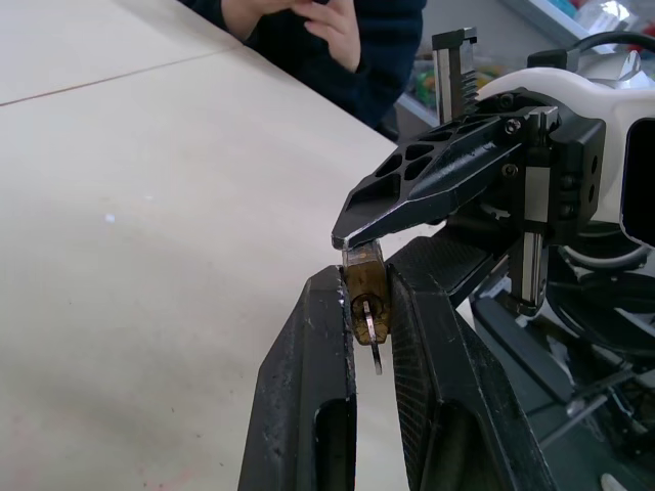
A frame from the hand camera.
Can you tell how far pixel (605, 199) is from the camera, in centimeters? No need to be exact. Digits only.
14
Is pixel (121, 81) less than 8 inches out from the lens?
No.
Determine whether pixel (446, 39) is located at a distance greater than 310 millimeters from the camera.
No.
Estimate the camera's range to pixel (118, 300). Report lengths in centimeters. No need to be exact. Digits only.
19
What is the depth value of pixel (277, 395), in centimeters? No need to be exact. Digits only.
6
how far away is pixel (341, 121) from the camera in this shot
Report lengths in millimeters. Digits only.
581
